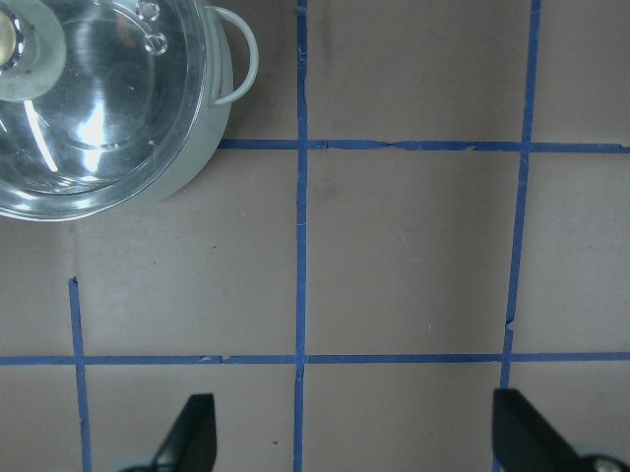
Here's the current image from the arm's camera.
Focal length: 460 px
Prompt: Turn this photo upside down. Is the gripper then to the right or left of the lid at (103,76)?
a. left b. right
Response: a

Prompt: Swiping the beige knob at (7,31) away from the gripper: right or left, from the camera's view?
a. right b. left
Response: b

Prompt: Which of the image's two halves, left or right, should you print if you want the lid at (103,76) in the print?
a. left b. right
Response: a

Prompt: Consider two claims. First: the lid at (103,76) is farther from the lens than the beige knob at (7,31). Second: the beige knob at (7,31) is farther from the lens than the lid at (103,76). Which one is wrong, the first claim or the second claim?
a. the first claim b. the second claim
Response: b

Prompt: If the camera pans left, will the beige knob at (7,31) drift toward the middle of the frame?
a. yes b. no
Response: a

